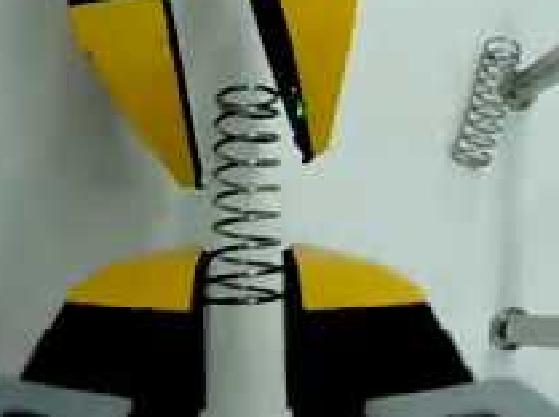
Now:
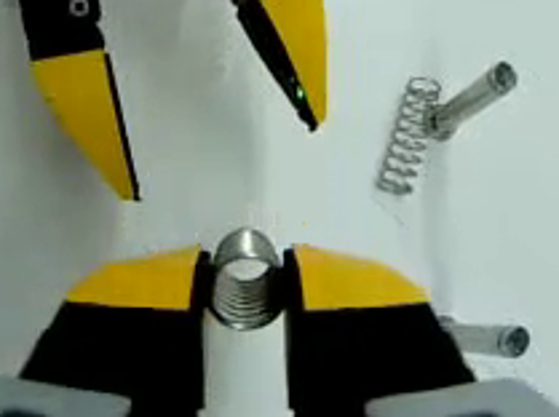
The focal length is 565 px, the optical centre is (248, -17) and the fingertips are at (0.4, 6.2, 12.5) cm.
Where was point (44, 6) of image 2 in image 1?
out of view
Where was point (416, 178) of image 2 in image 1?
[494, 149]
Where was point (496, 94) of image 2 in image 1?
out of view
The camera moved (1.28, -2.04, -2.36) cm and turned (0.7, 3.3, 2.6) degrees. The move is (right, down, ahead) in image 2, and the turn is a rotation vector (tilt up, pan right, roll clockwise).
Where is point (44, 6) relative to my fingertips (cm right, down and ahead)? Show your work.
Match in image 1: out of view, so can't triangulate
Depth ~ 14.6 cm
Right of the camera ~ -5.5 cm
Down from the camera ~ 0.6 cm
Offset = (right, down, depth) - fingertips = (-5.5, 0.6, 14.6) - (0.4, 6.2, 12.5) = (-5.9, -5.6, 2.1) cm
Would the fingertips close on that exact spot? no
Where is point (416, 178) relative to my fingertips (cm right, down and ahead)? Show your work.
Match in image 1: (494, 149)
Lens distortion: too large to triangulate
Depth ~ 22.1 cm
Right of the camera ~ 7.1 cm
Down from the camera ~ 8.2 cm
Offset = (right, down, depth) - fingertips = (7.1, 8.2, 22.1) - (0.4, 6.2, 12.5) = (6.7, 2.0, 9.6) cm
Would the fingertips close on that exact spot? no
